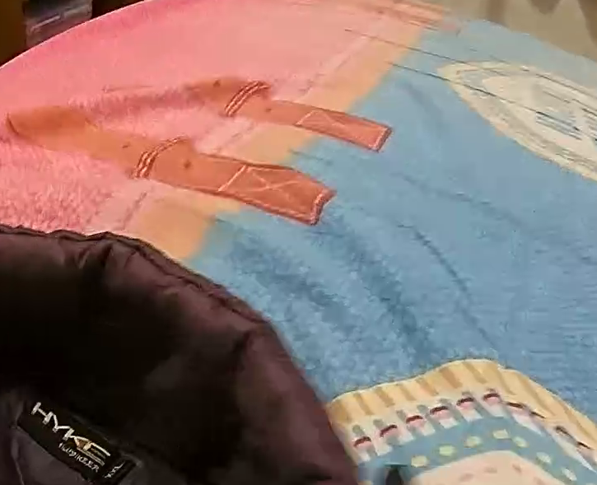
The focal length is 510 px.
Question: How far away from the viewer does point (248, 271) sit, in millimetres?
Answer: 264 mm.

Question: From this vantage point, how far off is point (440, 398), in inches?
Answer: 8.2 in.

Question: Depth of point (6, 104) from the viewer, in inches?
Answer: 15.7 in.

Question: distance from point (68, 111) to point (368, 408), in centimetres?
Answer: 33.1 cm.

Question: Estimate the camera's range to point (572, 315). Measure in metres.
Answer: 0.256 m.

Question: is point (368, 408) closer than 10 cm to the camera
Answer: No.

